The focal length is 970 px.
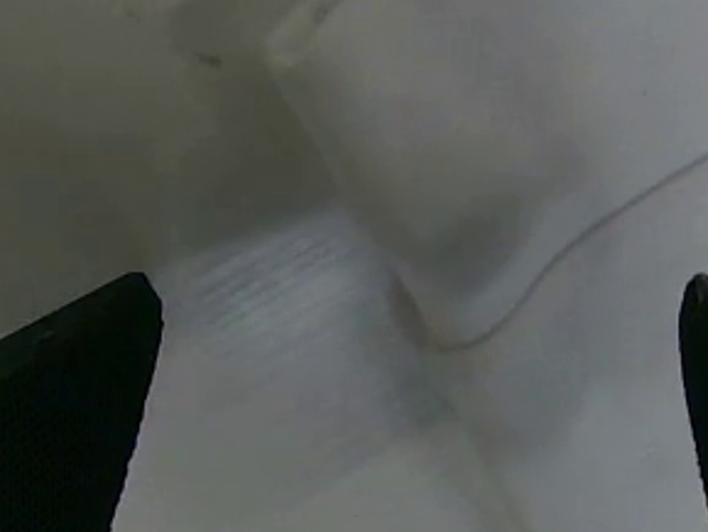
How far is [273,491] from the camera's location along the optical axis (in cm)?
18.3

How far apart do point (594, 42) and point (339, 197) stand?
52 millimetres

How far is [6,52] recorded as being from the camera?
0.451 feet

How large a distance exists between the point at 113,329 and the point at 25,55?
41mm

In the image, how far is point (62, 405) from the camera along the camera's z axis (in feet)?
0.390

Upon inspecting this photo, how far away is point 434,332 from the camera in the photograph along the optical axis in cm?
17.9

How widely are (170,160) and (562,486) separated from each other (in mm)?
111

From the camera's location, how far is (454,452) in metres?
0.193

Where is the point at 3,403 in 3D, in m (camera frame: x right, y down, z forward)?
(-0.036, 0.014, 0.104)

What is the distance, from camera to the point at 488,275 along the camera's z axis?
178 mm

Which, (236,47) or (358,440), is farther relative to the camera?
(358,440)

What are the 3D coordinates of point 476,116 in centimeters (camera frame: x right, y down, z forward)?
(2.1, -2.6, 16.3)

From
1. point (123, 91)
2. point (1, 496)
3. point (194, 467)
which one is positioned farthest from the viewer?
point (194, 467)

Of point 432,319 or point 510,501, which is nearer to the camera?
point 432,319

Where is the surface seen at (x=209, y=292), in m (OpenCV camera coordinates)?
(-0.023, 0.004, 0.162)

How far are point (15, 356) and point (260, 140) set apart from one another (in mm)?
56

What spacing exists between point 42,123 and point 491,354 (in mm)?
91

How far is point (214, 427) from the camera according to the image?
173 mm

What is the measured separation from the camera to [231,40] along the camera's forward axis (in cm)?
14.6

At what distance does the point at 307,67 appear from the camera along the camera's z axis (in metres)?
0.151

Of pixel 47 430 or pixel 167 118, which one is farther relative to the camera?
pixel 167 118

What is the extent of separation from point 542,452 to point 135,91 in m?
0.111

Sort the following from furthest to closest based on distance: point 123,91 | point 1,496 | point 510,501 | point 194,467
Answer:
point 510,501 → point 194,467 → point 123,91 → point 1,496
